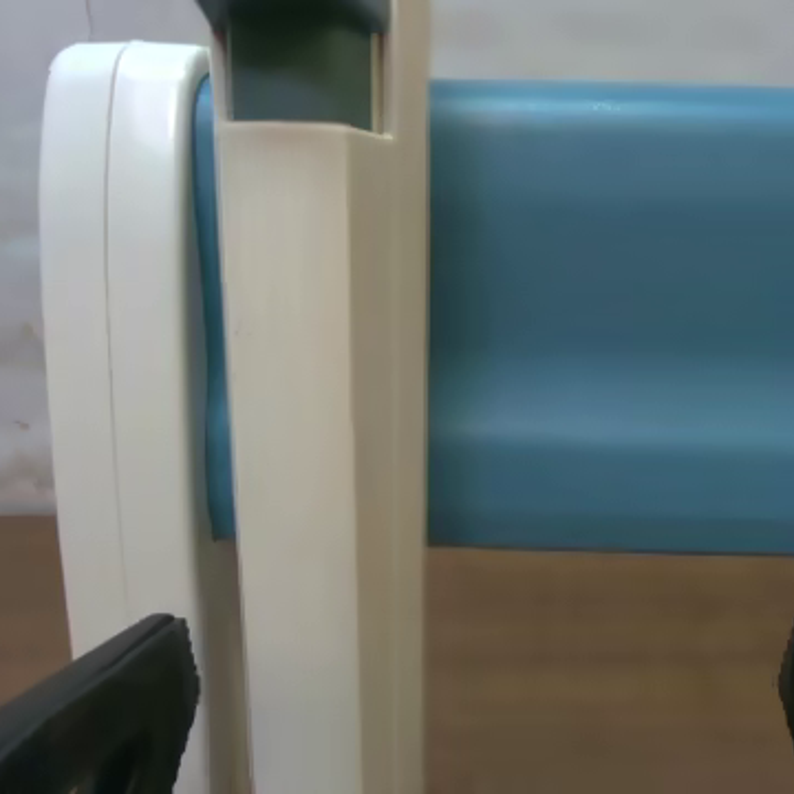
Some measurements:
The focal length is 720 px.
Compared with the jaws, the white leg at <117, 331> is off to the left.
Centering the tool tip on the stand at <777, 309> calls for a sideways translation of 45mm right.
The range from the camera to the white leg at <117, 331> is 108mm.
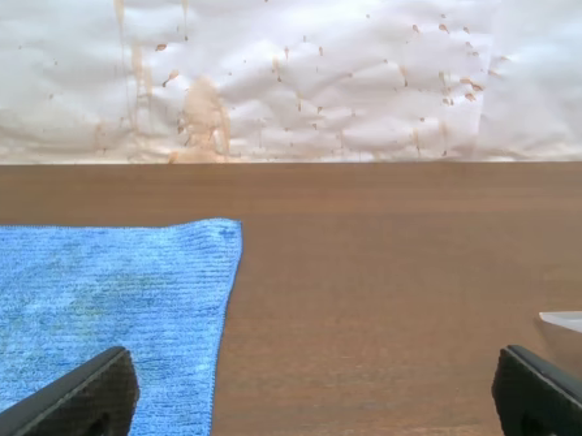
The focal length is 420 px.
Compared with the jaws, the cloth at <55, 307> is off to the left.
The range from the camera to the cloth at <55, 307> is 342mm.
